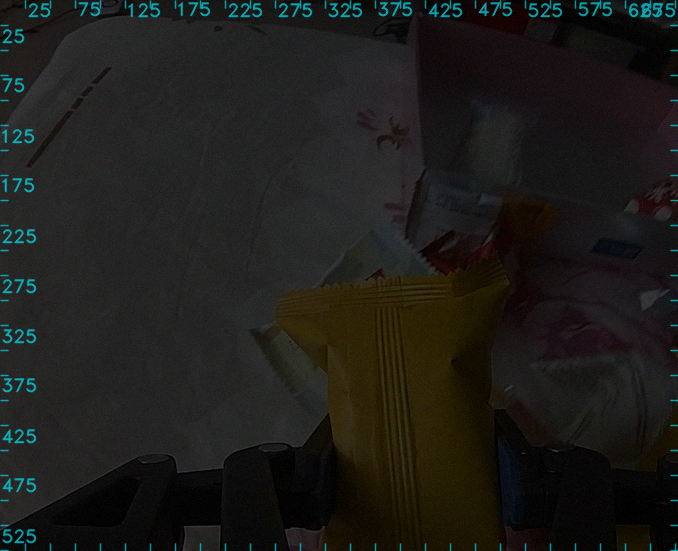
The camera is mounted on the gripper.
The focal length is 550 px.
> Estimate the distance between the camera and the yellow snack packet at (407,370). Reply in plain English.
Somewhere near 5.1 inches.
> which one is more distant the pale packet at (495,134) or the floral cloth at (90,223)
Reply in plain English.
It's the pale packet.
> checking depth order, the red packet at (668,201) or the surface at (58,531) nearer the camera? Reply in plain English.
The surface at (58,531) is closest.
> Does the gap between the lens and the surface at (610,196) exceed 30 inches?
no
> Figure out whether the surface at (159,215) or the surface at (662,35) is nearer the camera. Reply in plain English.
Going with the surface at (159,215).
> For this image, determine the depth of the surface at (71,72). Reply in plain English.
About 13.7 inches from the camera.
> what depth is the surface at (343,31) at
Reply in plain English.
42.4 inches.
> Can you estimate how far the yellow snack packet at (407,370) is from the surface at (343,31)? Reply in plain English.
42.8 inches
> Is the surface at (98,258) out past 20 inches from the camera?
no
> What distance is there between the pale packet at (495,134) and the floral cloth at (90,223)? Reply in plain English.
About 9.5 inches.
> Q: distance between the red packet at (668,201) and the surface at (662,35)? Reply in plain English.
Approximately 41.8 inches.
